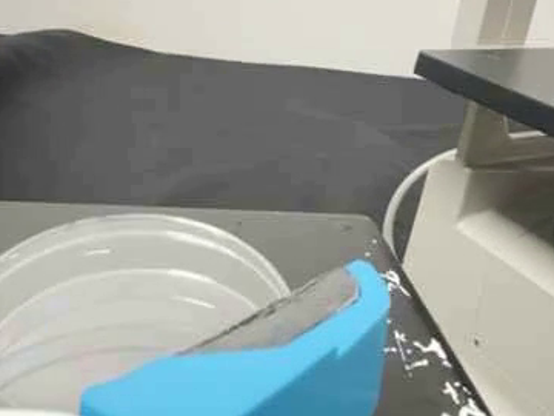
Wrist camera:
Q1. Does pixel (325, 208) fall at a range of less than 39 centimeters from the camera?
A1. no

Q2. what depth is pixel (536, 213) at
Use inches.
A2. around 14.2 inches

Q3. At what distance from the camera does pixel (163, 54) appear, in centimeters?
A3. around 94.3 centimeters

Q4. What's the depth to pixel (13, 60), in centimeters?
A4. around 75.8 centimeters

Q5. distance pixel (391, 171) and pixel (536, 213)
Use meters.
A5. around 0.284 meters

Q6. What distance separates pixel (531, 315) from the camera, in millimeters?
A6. around 321 millimeters

